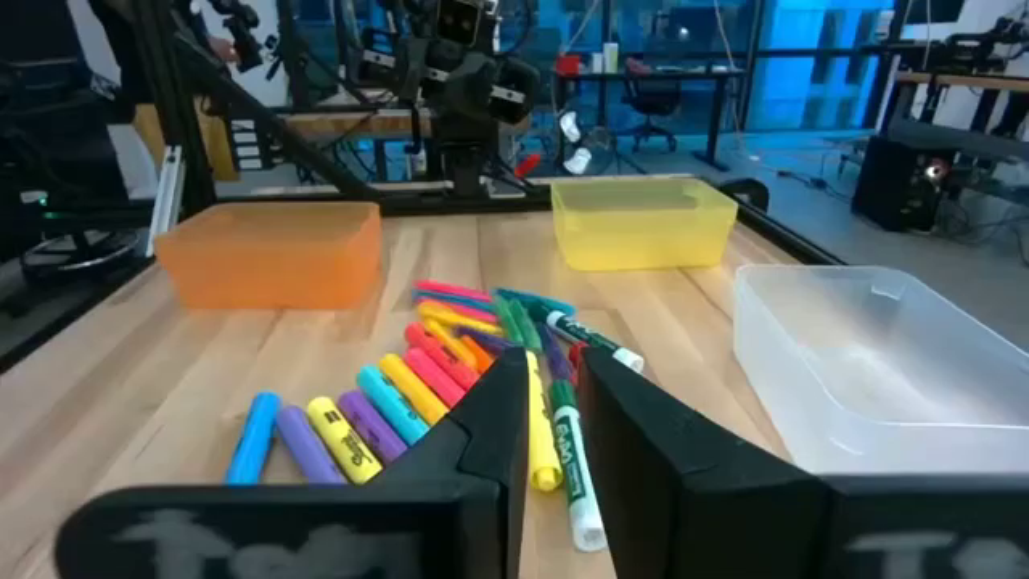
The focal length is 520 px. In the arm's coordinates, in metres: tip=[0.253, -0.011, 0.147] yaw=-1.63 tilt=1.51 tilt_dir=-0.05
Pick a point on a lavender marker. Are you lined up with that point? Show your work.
Lavender marker: pixel (362, 415)
Spot straight below the gripper: below the image
Gap right in the image ≈ -0.110 m
Gap up in the image ≈ 0.174 m
Image right, in the arm's axes = (cos(yaw), sin(yaw)) = (cos(-1.63), sin(-1.63)) = (-0.059, -0.998)
Image up, in the arm's axes = (-sin(yaw), cos(yaw)) = (0.998, -0.059)
Move = gap right × image right + gap up × image up = -0.110 × (-0.059, -0.998) + 0.174 × (0.998, -0.059) = (0.180, 0.100) m
Goal = tip + move = (0.253, -0.011) + (0.180, 0.100) = (0.433, 0.089) m
Length of the move = √(0.180² + 0.100²) = 0.206 m
Lined up (within 0.02 m)? 0.206 ≥ 0.02, so no
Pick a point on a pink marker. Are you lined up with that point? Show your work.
Pink marker: pixel (430, 372)
Spot straight below the gripper: below the image
Gap right in the image ≈ -0.073 m
Gap up in the image ≈ 0.214 m
Image right, in the arm's axes = (cos(yaw), sin(yaw)) = (cos(-1.63), sin(-1.63)) = (-0.059, -0.998)
Image up, in the arm's axes = (-sin(yaw), cos(yaw)) = (0.998, -0.059)
Move = gap right × image right + gap up × image up = -0.073 × (-0.059, -0.998) + 0.214 × (0.998, -0.059) = (0.218, 0.060) m
Goal = tip + move = (0.253, -0.011) + (0.218, 0.060) = (0.471, 0.049) m
Length of the move = √(0.218² + 0.060²) = 0.226 m
Lined up (within 0.02 m)? 0.226 ≥ 0.02, so no
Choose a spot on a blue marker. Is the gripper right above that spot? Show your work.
Blue marker: pixel (254, 441)
Spot straight below the gripper: below the image
Gap right in the image ≈ -0.170 m
Gap up in the image ≈ 0.152 m
Image right, in the arm's axes = (cos(yaw), sin(yaw)) = (cos(-1.63), sin(-1.63)) = (-0.059, -0.998)
Image up, in the arm's axes = (-sin(yaw), cos(yaw)) = (0.998, -0.059)
Move = gap right × image right + gap up × image up = -0.170 × (-0.059, -0.998) + 0.152 × (0.998, -0.059) = (0.162, 0.161) m
Goal = tip + move = (0.253, -0.011) + (0.162, 0.161) = (0.415, 0.150) m
Length of the move = √(0.162² + 0.161²) = 0.228 m
Lined up (within 0.02 m)? 0.228 ≥ 0.02, so no
